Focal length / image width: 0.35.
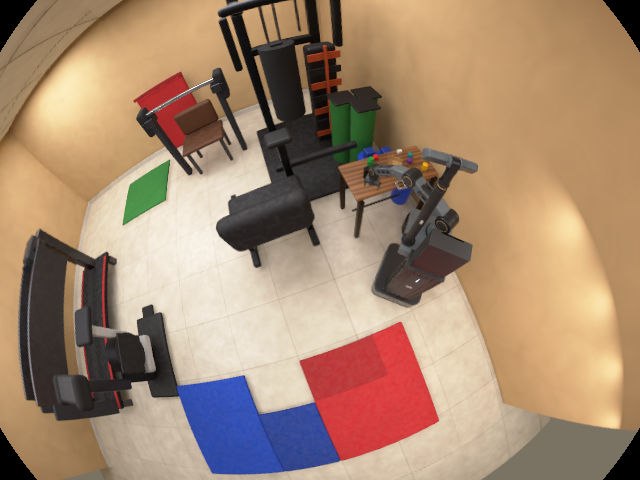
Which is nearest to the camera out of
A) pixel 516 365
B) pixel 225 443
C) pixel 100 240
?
pixel 516 365

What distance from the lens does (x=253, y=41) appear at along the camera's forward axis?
7.893 feet

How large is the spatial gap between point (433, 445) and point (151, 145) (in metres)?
6.21

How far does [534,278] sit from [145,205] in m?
4.84

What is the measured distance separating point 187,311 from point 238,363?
0.87 meters

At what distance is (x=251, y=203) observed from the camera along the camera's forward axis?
80.79 inches

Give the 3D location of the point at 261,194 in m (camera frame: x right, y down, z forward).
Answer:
(-0.566, -0.440, 2.083)

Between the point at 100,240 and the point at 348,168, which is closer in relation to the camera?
the point at 348,168

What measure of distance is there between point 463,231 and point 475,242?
0.17 metres

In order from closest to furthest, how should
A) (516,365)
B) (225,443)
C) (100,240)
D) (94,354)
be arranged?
(516,365) → (225,443) → (94,354) → (100,240)

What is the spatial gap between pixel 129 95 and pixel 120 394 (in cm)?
463.6

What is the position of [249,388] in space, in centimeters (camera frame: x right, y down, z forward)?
(-71.0, 149.6, 183.2)

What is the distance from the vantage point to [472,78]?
0.96 metres

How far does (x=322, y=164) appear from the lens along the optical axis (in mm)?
2755

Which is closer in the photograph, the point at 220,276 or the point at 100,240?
the point at 220,276

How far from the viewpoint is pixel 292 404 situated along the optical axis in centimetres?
174.8

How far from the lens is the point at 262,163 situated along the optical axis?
2947 mm

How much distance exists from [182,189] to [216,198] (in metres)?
0.77

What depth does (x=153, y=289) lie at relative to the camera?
233.7 centimetres

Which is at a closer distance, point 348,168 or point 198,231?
point 348,168

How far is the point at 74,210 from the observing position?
2.76 m

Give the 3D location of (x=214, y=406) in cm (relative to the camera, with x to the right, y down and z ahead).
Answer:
(-111.1, 175.3, 171.1)

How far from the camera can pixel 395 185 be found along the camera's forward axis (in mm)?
1755
